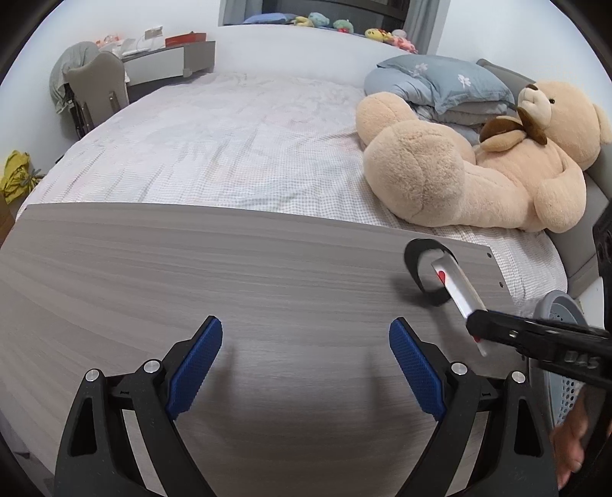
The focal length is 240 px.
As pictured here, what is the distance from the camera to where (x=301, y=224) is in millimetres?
223

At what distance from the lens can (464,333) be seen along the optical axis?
6.76 inches

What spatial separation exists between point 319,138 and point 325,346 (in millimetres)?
573

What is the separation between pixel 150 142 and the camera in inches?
18.80

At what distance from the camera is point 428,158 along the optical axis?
27.6cm

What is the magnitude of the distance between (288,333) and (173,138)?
0.61 metres

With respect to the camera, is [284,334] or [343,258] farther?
[343,258]

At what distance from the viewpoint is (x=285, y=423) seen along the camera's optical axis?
4.66 inches

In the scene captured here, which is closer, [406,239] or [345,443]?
[345,443]

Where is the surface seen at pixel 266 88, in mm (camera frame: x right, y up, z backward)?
(-193, 799, -898)

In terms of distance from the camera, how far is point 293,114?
0.68 m

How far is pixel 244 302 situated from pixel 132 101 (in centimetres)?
159.6

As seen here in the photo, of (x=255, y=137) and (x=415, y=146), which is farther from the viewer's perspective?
(x=255, y=137)

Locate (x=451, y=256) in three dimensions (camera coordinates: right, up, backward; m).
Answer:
(0.117, 0.000, -0.164)

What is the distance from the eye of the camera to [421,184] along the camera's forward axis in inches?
11.66

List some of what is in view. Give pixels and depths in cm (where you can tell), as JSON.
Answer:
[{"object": "perforated grey bin", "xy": [562, 317]}, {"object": "huge teddy bear", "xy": [477, 168], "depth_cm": 39.7}, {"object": "grey desk", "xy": [229, 275], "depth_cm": 17.8}]

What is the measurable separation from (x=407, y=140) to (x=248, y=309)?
294 millimetres

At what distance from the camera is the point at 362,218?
401 millimetres
